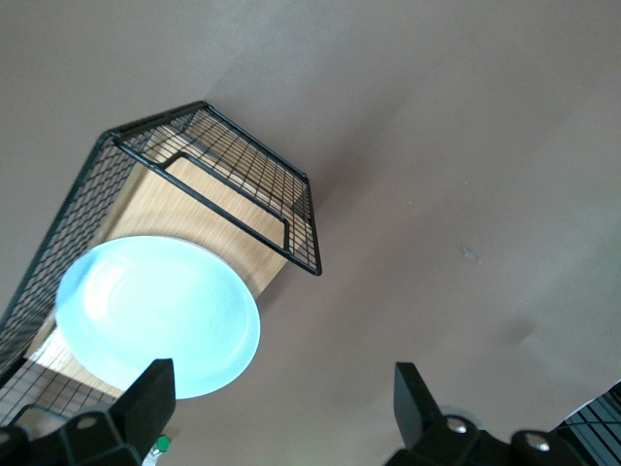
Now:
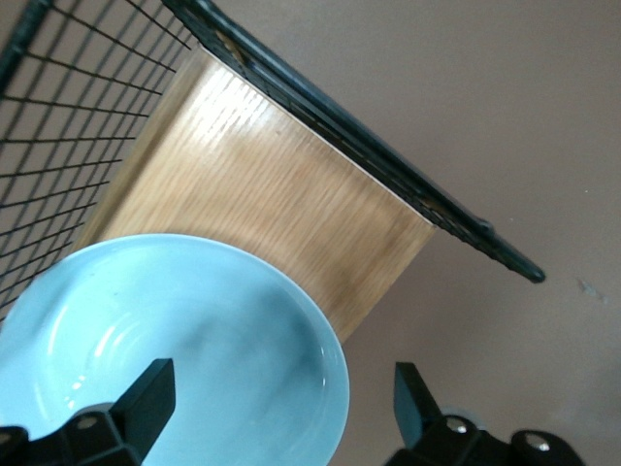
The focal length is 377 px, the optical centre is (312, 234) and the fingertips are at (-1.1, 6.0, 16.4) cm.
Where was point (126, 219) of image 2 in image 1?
[125, 223]
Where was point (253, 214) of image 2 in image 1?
[201, 220]
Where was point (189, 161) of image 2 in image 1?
[160, 191]
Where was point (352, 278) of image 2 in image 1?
[263, 256]
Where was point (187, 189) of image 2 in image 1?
[160, 207]
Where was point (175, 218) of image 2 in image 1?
[154, 223]
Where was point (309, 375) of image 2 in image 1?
[239, 312]
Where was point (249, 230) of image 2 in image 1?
[199, 230]
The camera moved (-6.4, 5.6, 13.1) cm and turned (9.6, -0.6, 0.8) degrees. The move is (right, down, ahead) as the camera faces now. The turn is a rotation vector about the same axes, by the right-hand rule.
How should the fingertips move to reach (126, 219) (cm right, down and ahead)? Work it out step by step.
In image 1: (125, 223)
Lens distortion: small
Without the rotation = (125, 223) rotated by (-9.6, 0.6, -0.8) degrees = (128, 289)
Shift in y = 289 - 219 = 70 px
Pixels from centre = 289 - 234 = 55 px
Depth = (focal length × move down - pixels from centre × move ahead) / shift = (377 × 5.6 - 55 × 13.1) / 70 = (2111.2 - 720.5) / 70 = 1390.7 / 70 = 19.9 cm
Right of the camera = (x - centre x) × depth / focal length = (126 - 312) × 19.9 / 377 = -9.8 cm
Down from the camera = (y - centre y) × depth / focal length = (219 - 234) × 19.9 / 377 = -0.8 cm
Offset = (right, down, depth) - fingertips = (-9.8, -0.8, 19.9) - (-1.1, 6.0, 16.4) = (-8.7, -6.8, 3.5) cm
Between the fingers? no
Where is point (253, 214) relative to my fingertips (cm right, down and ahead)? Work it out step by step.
In image 1: (201, 220)
Lens distortion: small
Without the rotation = (201, 220) rotated by (-9.6, 0.6, -0.8) degrees = (205, 285)
Shift in y = 285 - 214 = 71 px
Pixels from centre = 285 - 234 = 51 px
Depth = (focal length × move down - pixels from centre × move ahead) / shift = (377 × 5.6 - 51 × 13.1) / 71 = (2111.2 - 668.1) / 71 = 1443.1 / 71 = 20.3 cm
Right of the camera = (x - centre x) × depth / focal length = (253 - 312) × 20.3 / 377 = -3.2 cm
Down from the camera = (y - centre y) × depth / focal length = (214 - 234) × 20.3 / 377 = -1.1 cm
Offset = (right, down, depth) - fingertips = (-3.2, -1.1, 20.3) - (-1.1, 6.0, 16.4) = (-2.1, -7.1, 3.9) cm
Between the fingers? no
